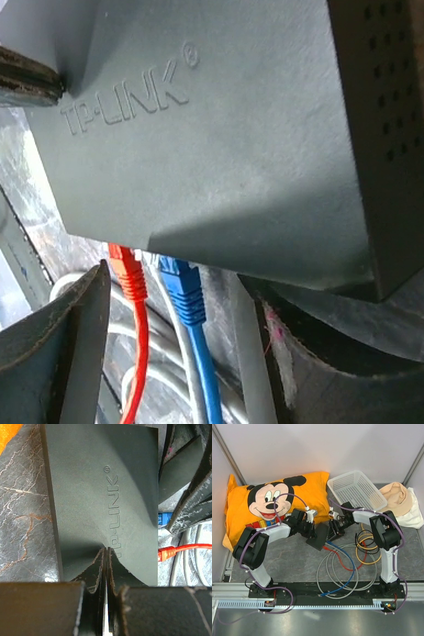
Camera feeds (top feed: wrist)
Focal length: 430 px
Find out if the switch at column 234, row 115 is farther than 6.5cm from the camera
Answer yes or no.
Yes.
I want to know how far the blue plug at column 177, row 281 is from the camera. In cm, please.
About 15.3cm.
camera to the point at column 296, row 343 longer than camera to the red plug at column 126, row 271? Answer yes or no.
No.
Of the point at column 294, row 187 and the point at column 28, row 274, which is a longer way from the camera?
The point at column 28, row 274.
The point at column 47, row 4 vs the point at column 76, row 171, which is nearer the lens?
The point at column 47, row 4.
